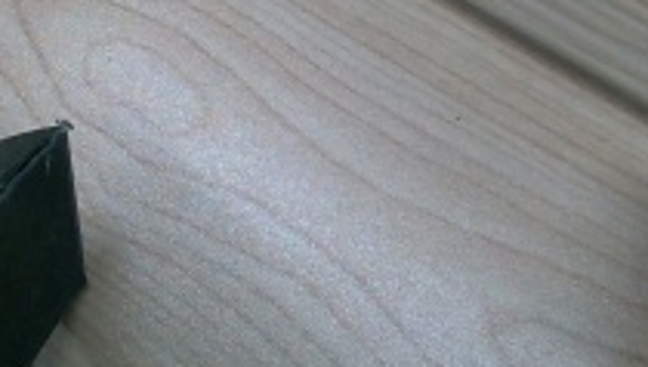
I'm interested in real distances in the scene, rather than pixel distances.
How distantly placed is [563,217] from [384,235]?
1.06 inches

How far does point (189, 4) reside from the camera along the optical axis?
117 mm

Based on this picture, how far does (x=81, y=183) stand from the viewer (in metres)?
0.105

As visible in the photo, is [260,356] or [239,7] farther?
[239,7]

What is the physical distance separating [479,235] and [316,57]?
40mm

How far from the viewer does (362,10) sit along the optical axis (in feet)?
0.379

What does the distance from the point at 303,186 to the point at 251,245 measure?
0.012 meters

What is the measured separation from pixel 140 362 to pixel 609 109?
3.19 inches

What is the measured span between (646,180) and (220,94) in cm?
6.8

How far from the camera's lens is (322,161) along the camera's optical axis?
105 millimetres

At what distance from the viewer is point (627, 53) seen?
0.365 ft

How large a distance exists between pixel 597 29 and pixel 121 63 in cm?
8.2

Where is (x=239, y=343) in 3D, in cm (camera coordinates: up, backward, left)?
(-2.2, -9.5, 1.2)

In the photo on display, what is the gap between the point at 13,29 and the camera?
115 mm

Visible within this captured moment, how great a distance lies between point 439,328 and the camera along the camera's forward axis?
9.5cm

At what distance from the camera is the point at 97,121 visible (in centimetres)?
10.9

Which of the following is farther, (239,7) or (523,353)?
(239,7)

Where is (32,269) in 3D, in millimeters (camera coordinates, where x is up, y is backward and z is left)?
(-9, -74, 31)

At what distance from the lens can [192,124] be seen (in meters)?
0.108

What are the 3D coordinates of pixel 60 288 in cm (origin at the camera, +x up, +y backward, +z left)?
(-1.2, -8.1, 3.1)
